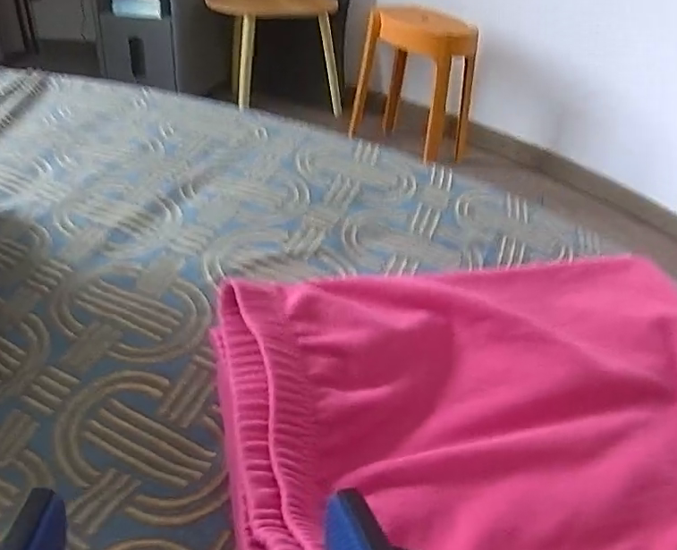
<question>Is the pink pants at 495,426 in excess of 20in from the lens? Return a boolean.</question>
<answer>false</answer>
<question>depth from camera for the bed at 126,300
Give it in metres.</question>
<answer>0.303</answer>
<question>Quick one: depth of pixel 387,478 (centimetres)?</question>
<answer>21.3</answer>
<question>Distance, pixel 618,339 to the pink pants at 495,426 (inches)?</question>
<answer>4.1</answer>
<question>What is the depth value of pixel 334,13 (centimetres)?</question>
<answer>174.2</answer>
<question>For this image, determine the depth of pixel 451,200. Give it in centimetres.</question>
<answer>42.7</answer>
